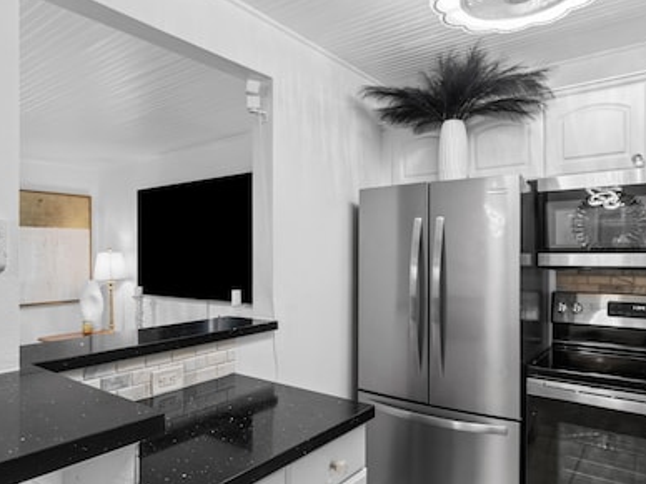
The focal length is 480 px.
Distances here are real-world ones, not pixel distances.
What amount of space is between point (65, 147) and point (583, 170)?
449cm

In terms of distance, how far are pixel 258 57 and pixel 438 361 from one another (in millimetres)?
1608

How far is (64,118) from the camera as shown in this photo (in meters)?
3.75

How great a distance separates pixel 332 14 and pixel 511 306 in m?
1.50

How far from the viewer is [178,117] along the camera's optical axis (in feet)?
12.0

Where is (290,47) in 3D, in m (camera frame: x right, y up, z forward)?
(-0.15, 0.92, 2.29)

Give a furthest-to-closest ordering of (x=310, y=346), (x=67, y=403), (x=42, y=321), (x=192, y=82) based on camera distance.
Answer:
(x=42, y=321)
(x=192, y=82)
(x=310, y=346)
(x=67, y=403)

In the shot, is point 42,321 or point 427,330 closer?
point 427,330

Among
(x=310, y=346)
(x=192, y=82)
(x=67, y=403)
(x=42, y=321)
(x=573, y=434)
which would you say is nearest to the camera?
(x=67, y=403)

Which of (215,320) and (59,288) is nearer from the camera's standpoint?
(215,320)

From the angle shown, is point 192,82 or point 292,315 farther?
point 192,82

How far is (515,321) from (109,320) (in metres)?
4.60

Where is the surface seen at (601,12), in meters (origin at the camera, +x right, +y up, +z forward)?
(1.23, 1.01, 2.15)

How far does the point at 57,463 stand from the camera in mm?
743

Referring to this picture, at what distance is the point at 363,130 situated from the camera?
283cm

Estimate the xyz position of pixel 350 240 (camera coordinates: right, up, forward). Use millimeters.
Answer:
(156, 6, 2705)

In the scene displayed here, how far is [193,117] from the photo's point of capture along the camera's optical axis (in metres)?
3.67

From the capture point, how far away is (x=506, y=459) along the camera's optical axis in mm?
2086

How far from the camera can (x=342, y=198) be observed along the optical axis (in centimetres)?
263

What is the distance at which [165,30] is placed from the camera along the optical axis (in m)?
1.75

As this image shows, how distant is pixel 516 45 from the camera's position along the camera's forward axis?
250 cm

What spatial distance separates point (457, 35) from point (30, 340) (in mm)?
5078

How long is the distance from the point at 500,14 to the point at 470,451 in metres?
1.80
